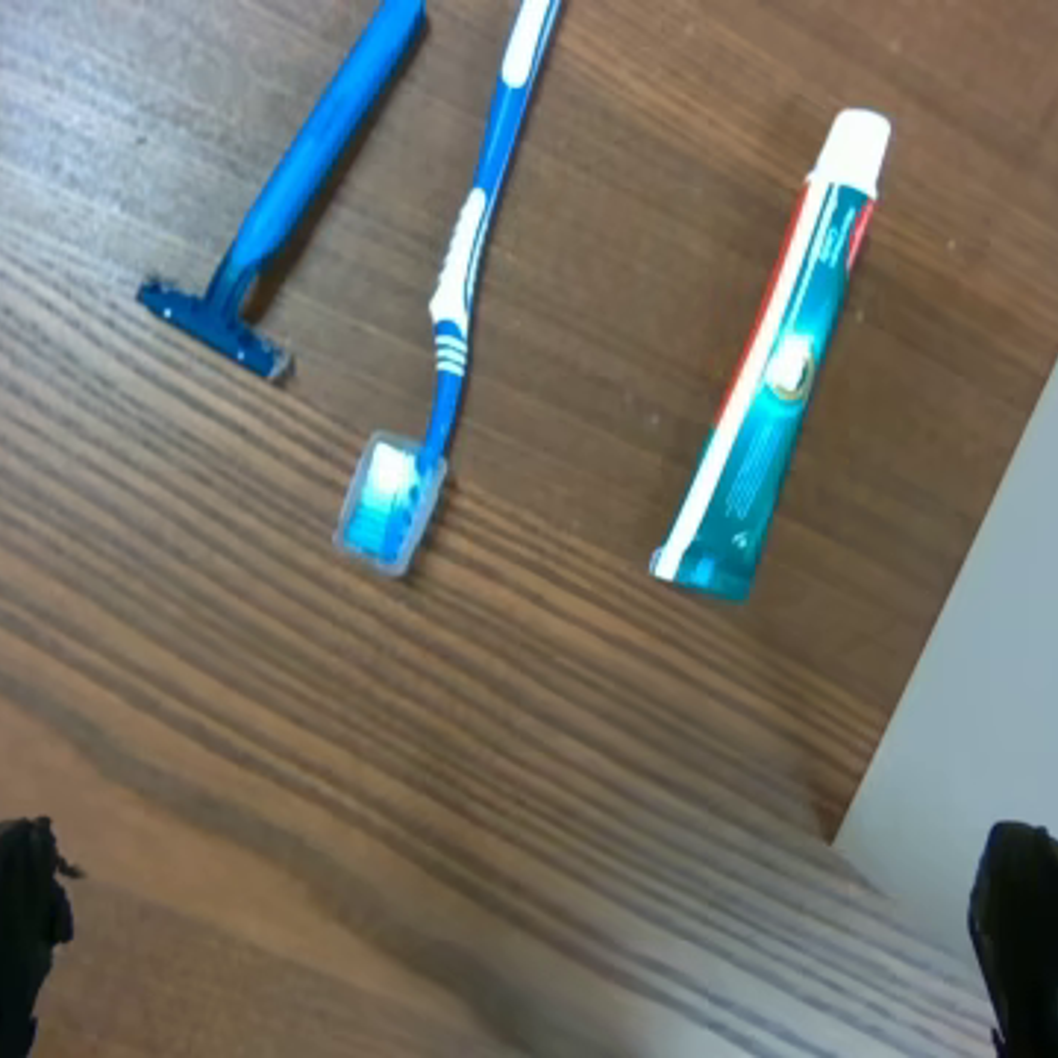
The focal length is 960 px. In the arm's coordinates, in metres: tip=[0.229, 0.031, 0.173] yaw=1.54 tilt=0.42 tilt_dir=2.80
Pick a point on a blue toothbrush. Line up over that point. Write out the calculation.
Blue toothbrush: pixel (398, 474)
Going straight down, the gripper lands at: (430, 609)
Error right in the picture: about -0.010 m
Error up in the picture: about 0.039 m
Picture right, in the arm's axes = (cos(yaw), sin(yaw)) = (cos(1.54), sin(1.54)) = (0.031, 1.000)
Picture up, in the arm's axes = (-sin(yaw), cos(yaw)) = (-1.000, 0.031)
Move = error right * picture right + error up * picture up = -0.010 * (0.031, 1.000) + 0.039 * (-1.000, 0.031) = (-0.039, -0.009) m
New position = tip + move = (0.229, 0.031) + (-0.039, -0.009) = (0.190, 0.022) m
Distance to move = sqrt((-0.039)^2 + (-0.009)^2) = 0.040 m
Already lined up (within 0.02 m)? 0.040 >= 0.02, so no
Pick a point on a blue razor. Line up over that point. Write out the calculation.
Blue razor: pixel (204, 312)
Going straight down, the gripper lands at: (430, 609)
Error right in the picture: about -0.063 m
Error up in the picture: about 0.082 m
Picture right, in the arm's axes = (cos(yaw), sin(yaw)) = (cos(1.54), sin(1.54)) = (0.031, 1.000)
Picture up, in the arm's axes = (-sin(yaw), cos(yaw)) = (-1.000, 0.031)
Move = error right * picture right + error up * picture up = -0.063 * (0.031, 1.000) + 0.082 * (-1.000, 0.031) = (-0.084, -0.060) m
New position = tip + move = (0.229, 0.031) + (-0.084, -0.060) = (0.145, -0.029) m
Distance to move = sqrt((-0.084)^2 + (-0.060)^2) = 0.103 m
Already lined up (within 0.02 m)? 0.103 >= 0.02, so no
